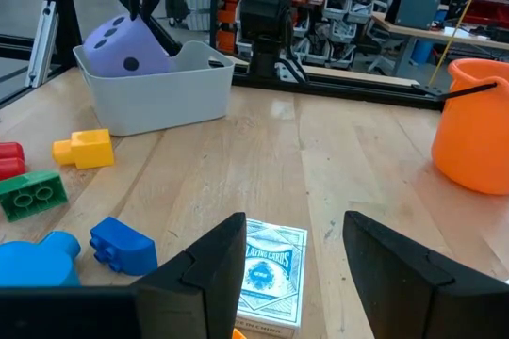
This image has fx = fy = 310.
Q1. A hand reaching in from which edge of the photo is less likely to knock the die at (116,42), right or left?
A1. right

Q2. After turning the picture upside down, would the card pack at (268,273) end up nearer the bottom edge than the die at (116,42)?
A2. no

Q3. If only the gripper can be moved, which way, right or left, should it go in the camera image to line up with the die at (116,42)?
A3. left

